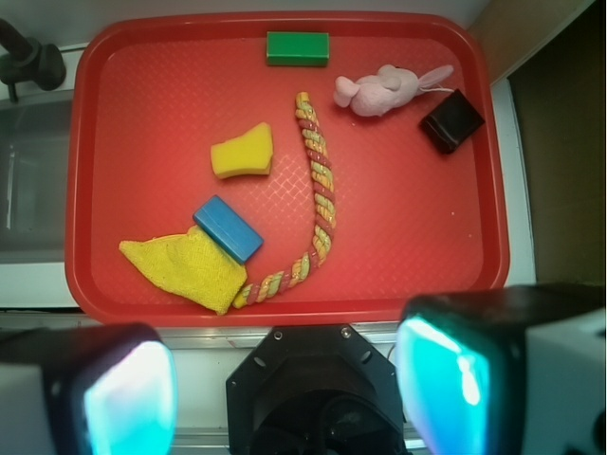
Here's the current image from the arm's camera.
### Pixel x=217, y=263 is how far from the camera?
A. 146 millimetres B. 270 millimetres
B. 270 millimetres

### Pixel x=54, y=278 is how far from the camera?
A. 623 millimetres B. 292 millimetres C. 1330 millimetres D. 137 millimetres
B. 292 millimetres

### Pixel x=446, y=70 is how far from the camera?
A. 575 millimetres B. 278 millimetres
B. 278 millimetres

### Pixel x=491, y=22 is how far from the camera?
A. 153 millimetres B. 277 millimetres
B. 277 millimetres

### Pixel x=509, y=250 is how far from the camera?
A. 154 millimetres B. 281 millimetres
B. 281 millimetres

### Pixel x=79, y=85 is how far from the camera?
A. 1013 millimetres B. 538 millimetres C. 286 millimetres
C. 286 millimetres

